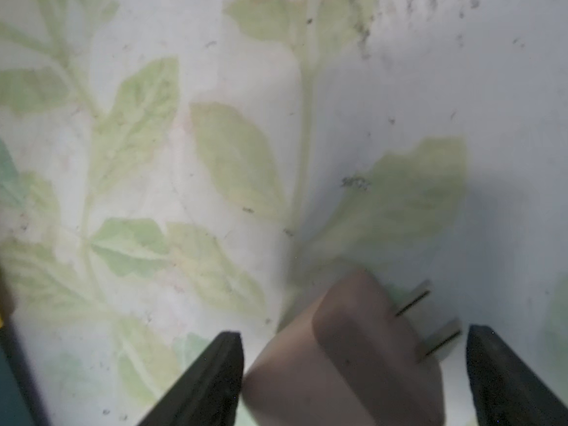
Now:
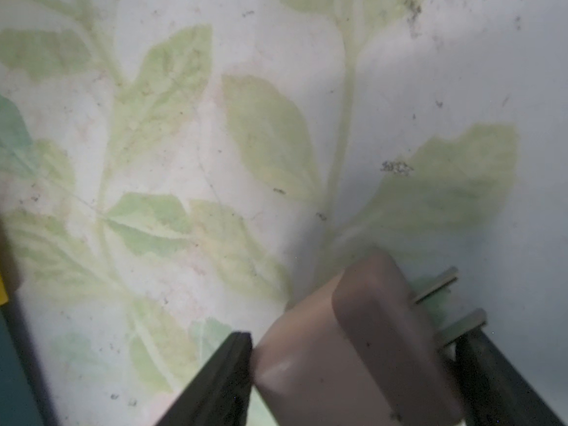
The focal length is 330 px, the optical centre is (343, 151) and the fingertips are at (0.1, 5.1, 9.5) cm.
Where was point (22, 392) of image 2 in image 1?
[19, 411]
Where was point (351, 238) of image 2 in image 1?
[317, 252]
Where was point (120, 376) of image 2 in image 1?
[110, 393]
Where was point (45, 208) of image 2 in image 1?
[34, 236]
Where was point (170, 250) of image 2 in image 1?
[150, 271]
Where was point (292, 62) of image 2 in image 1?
[254, 88]
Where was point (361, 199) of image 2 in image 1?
[324, 215]
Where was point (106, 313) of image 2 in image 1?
[94, 333]
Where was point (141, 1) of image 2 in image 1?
[111, 37]
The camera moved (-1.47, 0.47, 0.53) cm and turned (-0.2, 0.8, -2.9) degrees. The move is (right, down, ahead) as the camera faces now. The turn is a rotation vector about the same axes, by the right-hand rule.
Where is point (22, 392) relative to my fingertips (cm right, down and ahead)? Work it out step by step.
In image 1: (19, 411)
Lens distortion: small
Without the rotation = (19, 411) rotated by (0.2, -0.8, 2.9) degrees = (-2, 396)
Parallax in x = -2 − 22 = -24 px
Pixels from centre = -2 − 343 = -345 px
Depth = (focal length × move right − pixels from centre × move ahead) / parallax = (330 × (-1.47) − (-345) × 0.53) / (-24) = (-485.1 − (-182.85)) / (-24) = -302.25 / (-24) = 12.6 cm
Right of the camera ≈ -12.4 cm
Down from the camera ≈ 8.6 cm
From the fingertips = (right, down, depth) − fingertips = (-12.4, 8.6, 12.6) − (0.1, 5.1, 9.5) = (-12.5, 3.5, 3.1) cm
If I closed now, would that point be between the fingertips? no
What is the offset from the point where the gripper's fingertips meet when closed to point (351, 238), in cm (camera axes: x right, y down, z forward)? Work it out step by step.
In image 1: (317, 252)
Lens distortion: small
Without the rotation = (317, 252) rotated by (0.2, -0.8, 2.9) degrees = (307, 249)
Parallax in x = 307 − 351 = -44 px
Pixels from centre = 307 − 343 = -36 px
Depth = (focal length × move right − pixels from centre × move ahead) / parallax = (330 × (-1.47) − (-36) × 0.53) / (-44) = (-485.1 − (-19.08)) / (-44) = -466.02 / (-44) = 10.6 cm
Right of the camera ≈ 0.3 cm
Down from the camera ≈ 2.6 cm
From the fingertips = (right, down, depth) − fingertips = (0.3, 2.6, 10.6) − (0.1, 5.1, 9.5) = (0.2, -2.5, 1.1) cm
If I closed now, would that point be between the fingertips? no
